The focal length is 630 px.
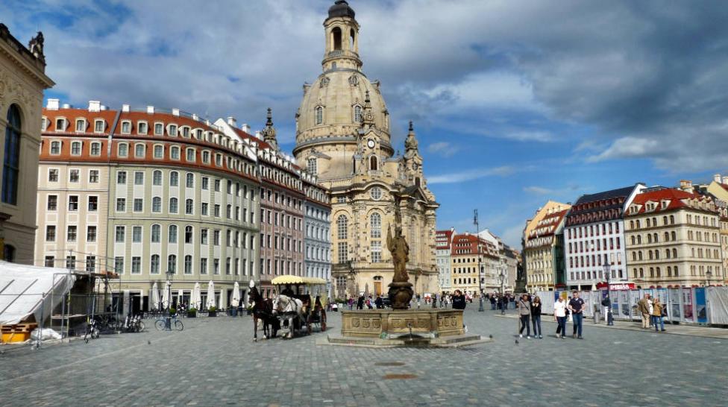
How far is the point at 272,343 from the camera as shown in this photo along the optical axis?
2695cm

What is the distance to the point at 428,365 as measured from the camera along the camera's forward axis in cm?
1784

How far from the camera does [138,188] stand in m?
61.9

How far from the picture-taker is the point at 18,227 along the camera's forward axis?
121ft

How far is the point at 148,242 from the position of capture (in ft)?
201

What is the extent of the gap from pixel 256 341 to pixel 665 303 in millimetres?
27307

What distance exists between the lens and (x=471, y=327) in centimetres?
3794

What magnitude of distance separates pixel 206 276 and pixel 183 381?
51.3m

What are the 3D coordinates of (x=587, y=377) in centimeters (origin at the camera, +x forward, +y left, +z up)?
(1527, -538, -420)

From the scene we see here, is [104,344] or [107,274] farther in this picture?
[107,274]

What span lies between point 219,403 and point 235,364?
6.75m

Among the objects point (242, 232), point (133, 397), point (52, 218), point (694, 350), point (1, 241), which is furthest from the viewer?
point (242, 232)

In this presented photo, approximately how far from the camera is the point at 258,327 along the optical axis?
3753 centimetres

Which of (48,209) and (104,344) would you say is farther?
(48,209)

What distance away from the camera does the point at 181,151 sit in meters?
64.0

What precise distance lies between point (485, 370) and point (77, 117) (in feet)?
185

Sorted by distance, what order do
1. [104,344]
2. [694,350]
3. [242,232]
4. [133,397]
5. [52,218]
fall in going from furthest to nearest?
[242,232] → [52,218] → [104,344] → [694,350] → [133,397]

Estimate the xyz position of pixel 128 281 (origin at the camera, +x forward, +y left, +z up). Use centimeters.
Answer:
(5997, 2226, -737)

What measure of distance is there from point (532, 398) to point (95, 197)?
187ft

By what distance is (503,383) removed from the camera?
46.8ft

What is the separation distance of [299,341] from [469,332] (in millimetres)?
9243

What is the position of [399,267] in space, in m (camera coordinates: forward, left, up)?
(27.98, -1.56, -2.85)

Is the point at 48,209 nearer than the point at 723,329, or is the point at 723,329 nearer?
the point at 723,329
